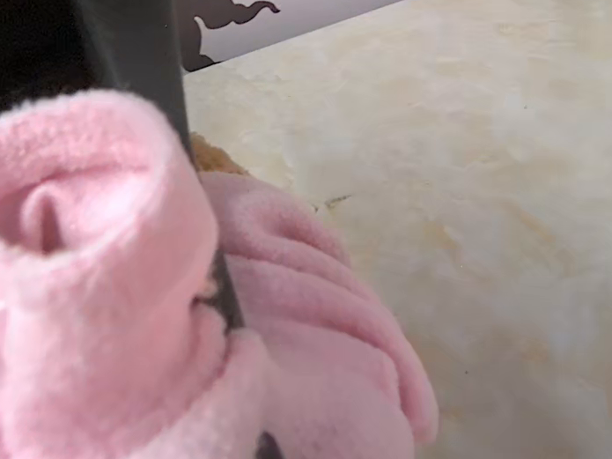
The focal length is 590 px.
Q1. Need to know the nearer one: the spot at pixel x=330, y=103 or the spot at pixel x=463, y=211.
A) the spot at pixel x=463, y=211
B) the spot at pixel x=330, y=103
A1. A) the spot at pixel x=463, y=211

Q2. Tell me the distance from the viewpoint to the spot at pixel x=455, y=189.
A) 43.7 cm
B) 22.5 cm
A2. A) 43.7 cm

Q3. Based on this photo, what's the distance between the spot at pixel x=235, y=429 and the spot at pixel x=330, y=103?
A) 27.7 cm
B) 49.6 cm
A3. B) 49.6 cm

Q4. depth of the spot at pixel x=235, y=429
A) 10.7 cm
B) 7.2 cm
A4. B) 7.2 cm

